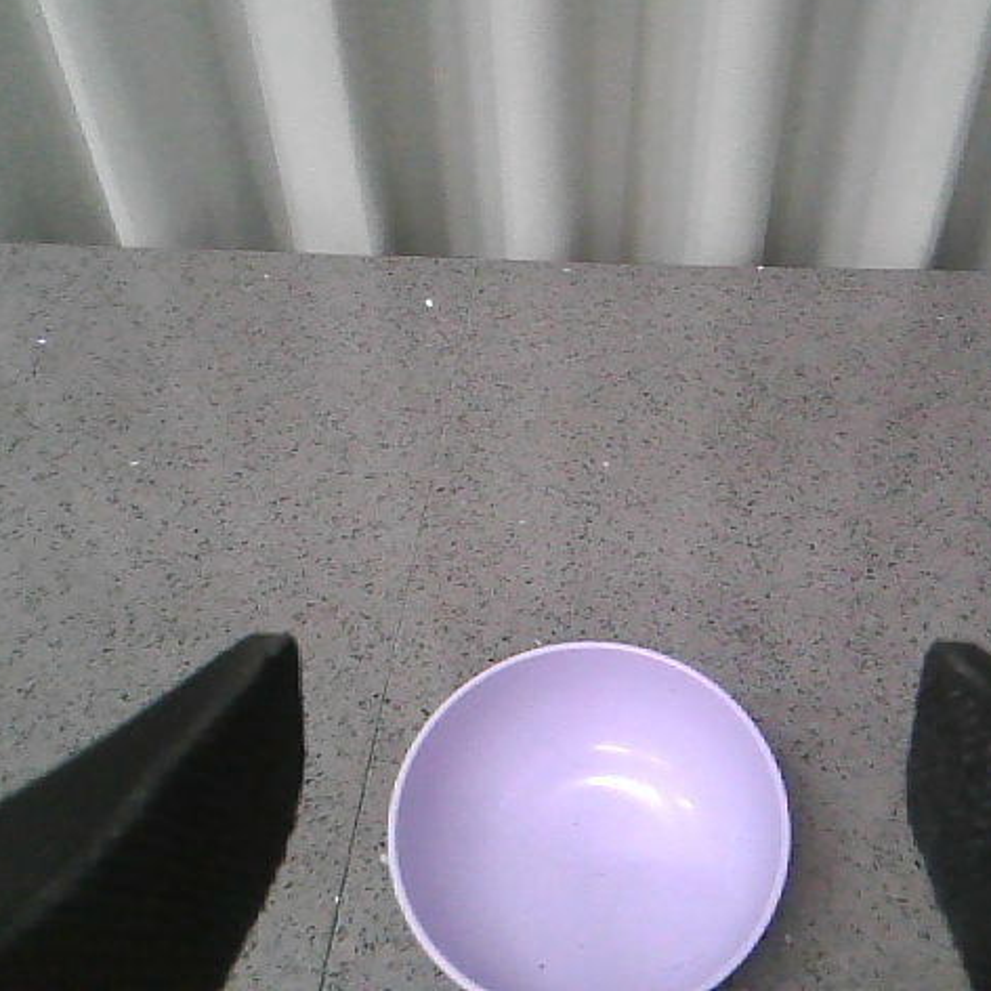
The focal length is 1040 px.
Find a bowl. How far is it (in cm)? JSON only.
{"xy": [591, 813], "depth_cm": 39.8}
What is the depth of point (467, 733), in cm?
38.6
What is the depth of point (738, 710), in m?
0.378
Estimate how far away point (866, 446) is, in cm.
57.3
